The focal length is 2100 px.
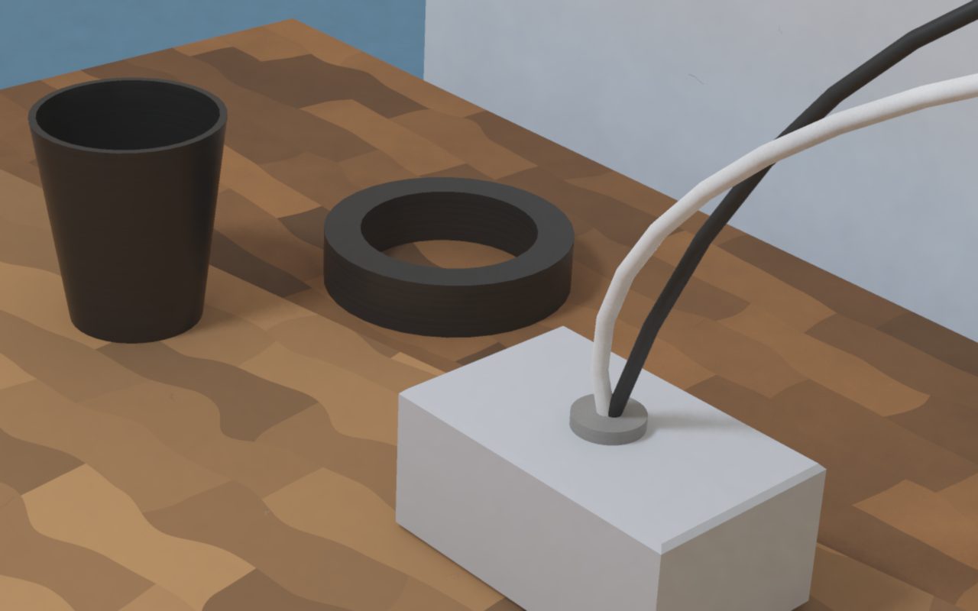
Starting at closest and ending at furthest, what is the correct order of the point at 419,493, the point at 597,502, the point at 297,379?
the point at 597,502, the point at 419,493, the point at 297,379

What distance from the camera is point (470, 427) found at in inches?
27.04

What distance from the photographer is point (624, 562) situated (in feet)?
2.112

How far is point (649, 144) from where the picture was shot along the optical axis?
3.785 ft

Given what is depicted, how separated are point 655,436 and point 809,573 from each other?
0.228 ft

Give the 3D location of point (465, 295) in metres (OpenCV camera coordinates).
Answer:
(-0.009, -0.004, 0.852)

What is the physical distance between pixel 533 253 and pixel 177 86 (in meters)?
0.162

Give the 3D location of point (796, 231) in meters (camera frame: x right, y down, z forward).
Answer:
(0.159, -0.038, 1.088)

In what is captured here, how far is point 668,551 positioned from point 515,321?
9.76 inches

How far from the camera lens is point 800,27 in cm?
104.6

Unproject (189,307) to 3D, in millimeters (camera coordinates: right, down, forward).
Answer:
(-121, 1, 847)

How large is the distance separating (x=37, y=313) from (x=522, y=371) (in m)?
0.242

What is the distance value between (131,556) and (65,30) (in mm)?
2235

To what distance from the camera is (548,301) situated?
34.51 inches

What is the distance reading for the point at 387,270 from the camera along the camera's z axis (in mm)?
859

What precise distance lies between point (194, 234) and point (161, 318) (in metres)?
0.037

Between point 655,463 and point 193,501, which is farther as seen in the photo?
point 193,501

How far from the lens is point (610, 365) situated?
727 mm

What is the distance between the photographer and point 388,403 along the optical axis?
0.808 meters

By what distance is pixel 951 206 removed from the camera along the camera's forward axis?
1.005 meters

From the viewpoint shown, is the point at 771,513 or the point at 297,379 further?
the point at 297,379

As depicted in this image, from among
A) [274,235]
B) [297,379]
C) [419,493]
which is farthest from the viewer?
[274,235]

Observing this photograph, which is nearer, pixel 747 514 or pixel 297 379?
pixel 747 514
